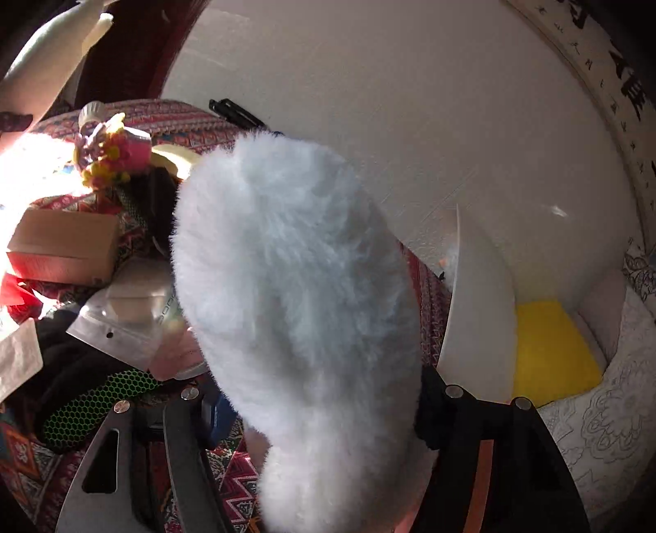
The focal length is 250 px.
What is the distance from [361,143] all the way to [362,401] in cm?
64.2

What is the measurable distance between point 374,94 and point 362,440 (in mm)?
673

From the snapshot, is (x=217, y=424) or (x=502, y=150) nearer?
(x=217, y=424)

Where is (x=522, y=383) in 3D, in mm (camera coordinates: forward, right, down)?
(453, 518, 273)

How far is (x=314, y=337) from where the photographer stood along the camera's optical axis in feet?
0.206

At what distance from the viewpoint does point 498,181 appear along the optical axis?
51.1cm

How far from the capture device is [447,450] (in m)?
0.050

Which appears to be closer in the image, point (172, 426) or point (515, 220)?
point (172, 426)

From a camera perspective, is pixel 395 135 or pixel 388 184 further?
pixel 388 184

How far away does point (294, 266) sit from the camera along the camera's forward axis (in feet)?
0.212

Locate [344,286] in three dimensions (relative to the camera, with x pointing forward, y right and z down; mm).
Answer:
(65, 6, 2)

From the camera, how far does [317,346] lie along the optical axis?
0.205ft

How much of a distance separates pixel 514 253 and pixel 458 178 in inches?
11.55

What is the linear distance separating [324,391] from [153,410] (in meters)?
0.062

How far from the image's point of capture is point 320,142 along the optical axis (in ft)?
1.960

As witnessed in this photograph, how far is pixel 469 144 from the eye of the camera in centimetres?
49.0

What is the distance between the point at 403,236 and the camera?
2.224 ft
